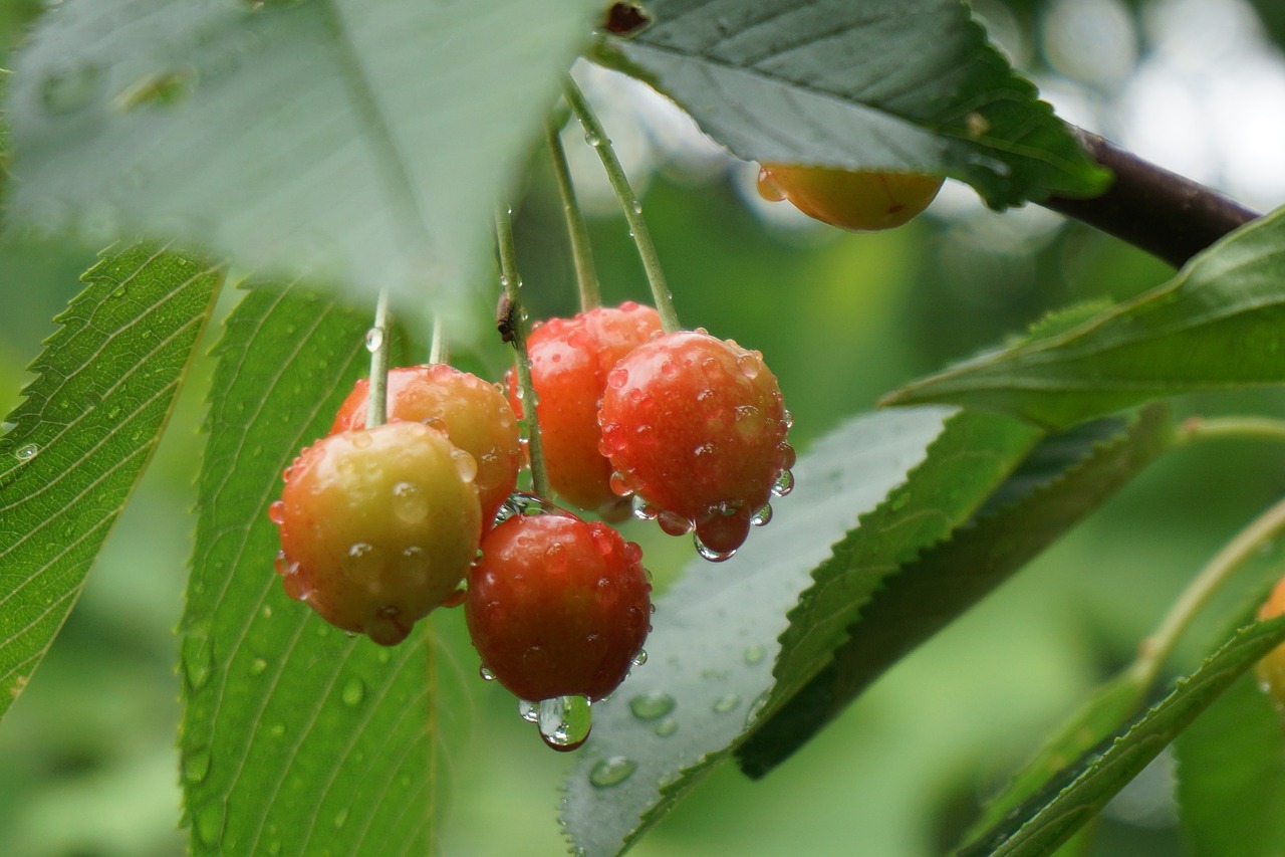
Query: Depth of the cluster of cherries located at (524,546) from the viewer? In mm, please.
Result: It's about 179 mm away.
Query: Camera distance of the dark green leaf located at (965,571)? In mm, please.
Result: The dark green leaf located at (965,571) sits about 217 mm away.
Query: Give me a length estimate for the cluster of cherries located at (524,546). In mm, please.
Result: Maybe 47 mm.
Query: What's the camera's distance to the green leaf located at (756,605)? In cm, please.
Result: 23.2 cm.
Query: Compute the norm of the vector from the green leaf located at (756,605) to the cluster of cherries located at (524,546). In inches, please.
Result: I'd say 2.3 in.
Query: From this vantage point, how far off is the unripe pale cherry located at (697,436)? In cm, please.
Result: Estimated at 18.0 cm.
